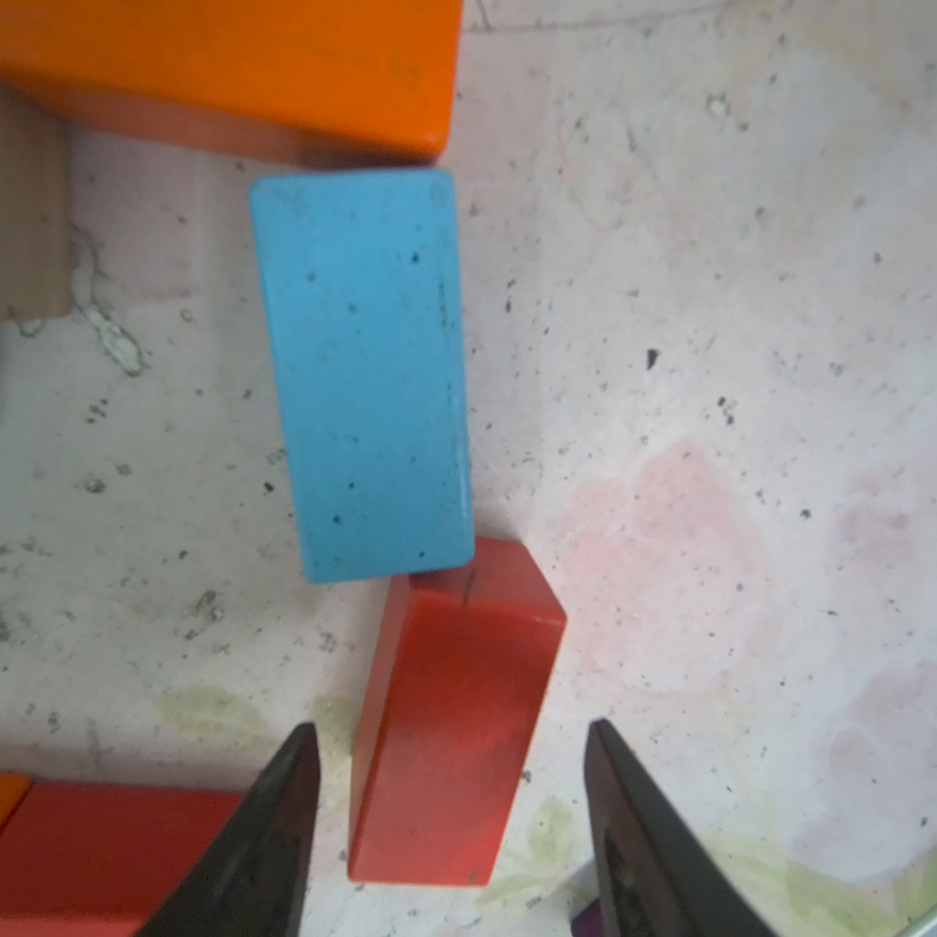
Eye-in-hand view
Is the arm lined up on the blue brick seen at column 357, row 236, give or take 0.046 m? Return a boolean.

False

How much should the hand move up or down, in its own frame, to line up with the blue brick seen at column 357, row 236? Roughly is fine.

0.08 m up

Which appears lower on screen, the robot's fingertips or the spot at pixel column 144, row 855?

The spot at pixel column 144, row 855

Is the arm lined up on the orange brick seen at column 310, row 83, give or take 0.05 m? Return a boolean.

False

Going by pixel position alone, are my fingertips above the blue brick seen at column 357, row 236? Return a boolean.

False

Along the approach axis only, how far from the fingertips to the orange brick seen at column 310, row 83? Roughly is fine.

0.02 m

